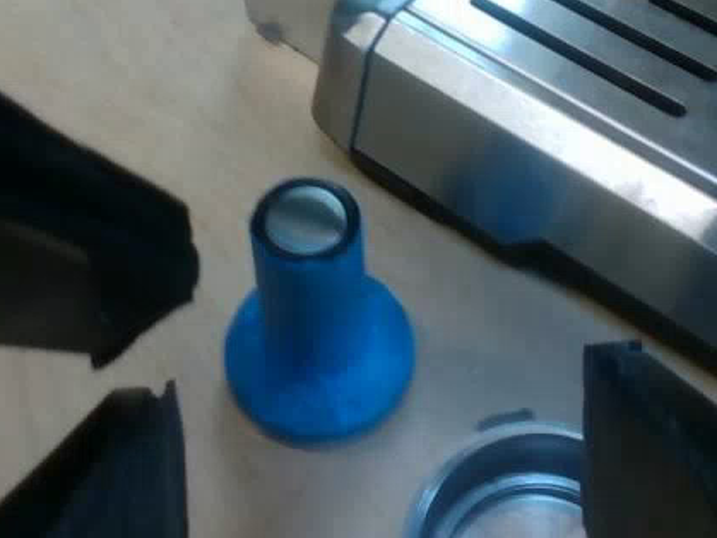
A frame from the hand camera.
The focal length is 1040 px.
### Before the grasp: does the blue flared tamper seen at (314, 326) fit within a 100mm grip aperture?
Yep.

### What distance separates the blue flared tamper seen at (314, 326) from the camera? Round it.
Around 0.24m.

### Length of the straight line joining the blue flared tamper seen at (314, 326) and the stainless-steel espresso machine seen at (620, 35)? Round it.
Around 0.12m.

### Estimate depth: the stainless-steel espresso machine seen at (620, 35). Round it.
Around 0.28m.

